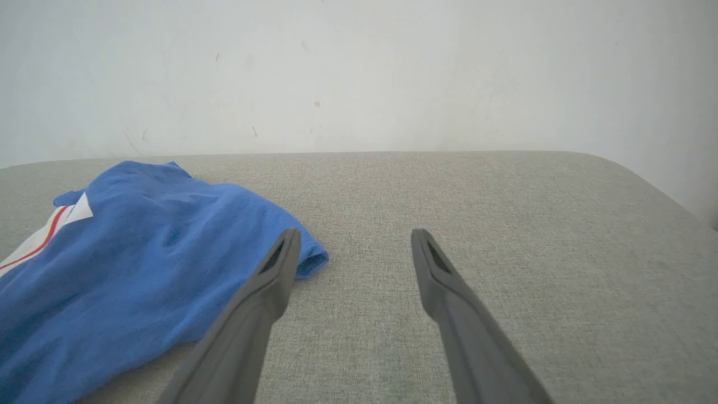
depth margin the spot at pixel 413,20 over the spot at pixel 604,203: 11.6 cm
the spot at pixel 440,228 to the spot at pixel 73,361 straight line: 25.3 cm
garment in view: Yes
